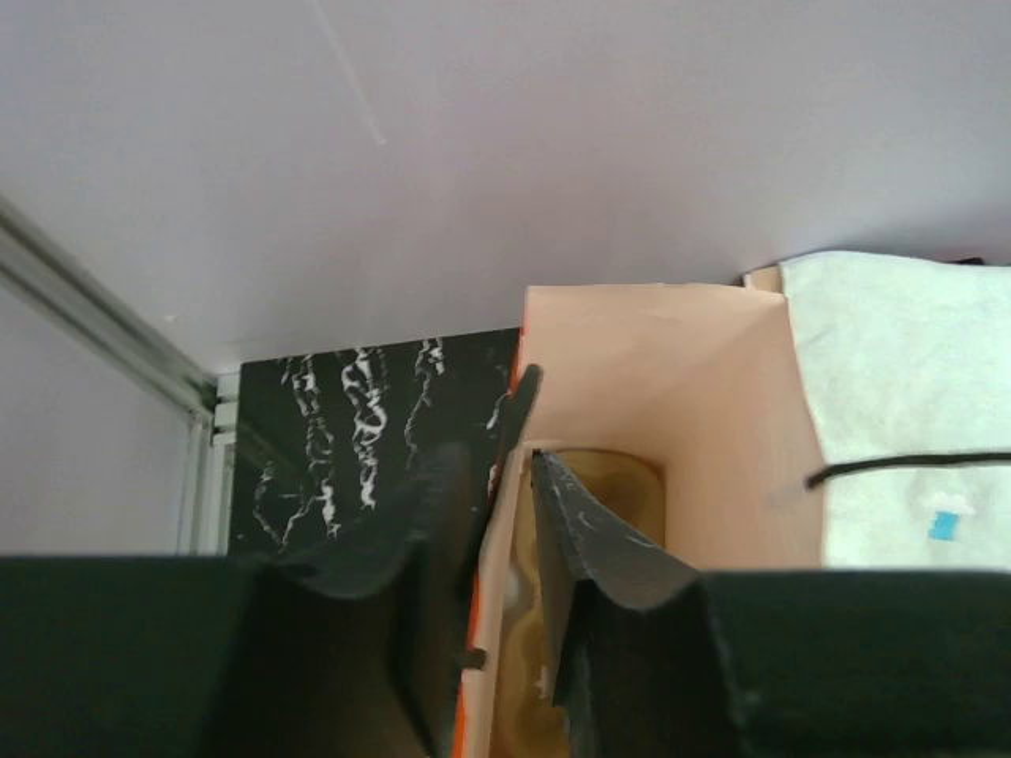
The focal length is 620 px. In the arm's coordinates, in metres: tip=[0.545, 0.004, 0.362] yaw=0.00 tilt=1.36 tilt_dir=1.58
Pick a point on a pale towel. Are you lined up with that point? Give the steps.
Pale towel: at (904, 340)
Going straight down, the gripper lands at: (529, 627)
Error right in the picture ~ 0.289 m
Error up in the picture ~ 0.200 m
Picture right, in the arm's axes = (cos(yaw), sin(yaw)) = (cos(0.00), sin(0.00)) = (1.000, 0.000)
Picture up, in the arm's axes = (-sin(yaw), cos(yaw)) = (0.000, 1.000)
Move = error right * picture right + error up * picture up = 0.289 * (1.000, 0.000) + 0.200 * (0.000, 1.000) = (0.289, 0.200) m
New position = tip + move = (0.545, 0.004) + (0.289, 0.200) = (0.834, 0.204) m
Distance to move = sqrt(0.289**2 + 0.200**2) = 0.351 m
Lined up (within 0.02 m)? 0.351 >= 0.02, so no
